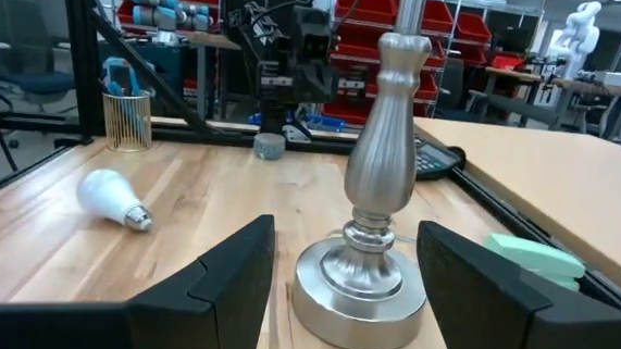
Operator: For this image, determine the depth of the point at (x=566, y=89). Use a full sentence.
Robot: The camera sees the point at (x=566, y=89) at a depth of 285.0 centimeters.
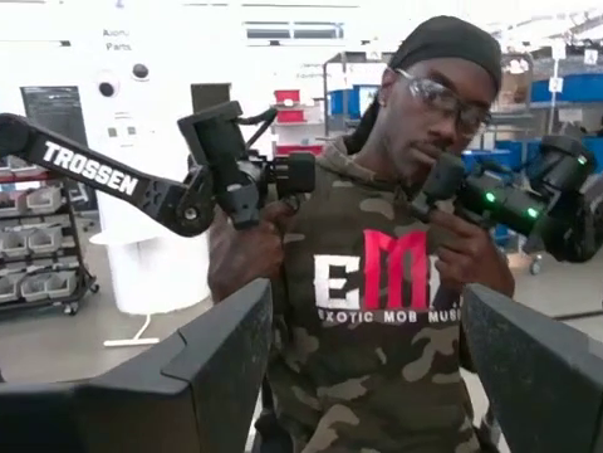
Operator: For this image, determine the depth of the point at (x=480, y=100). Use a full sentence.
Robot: The camera sees the point at (x=480, y=100) at a depth of 48.0 centimeters.
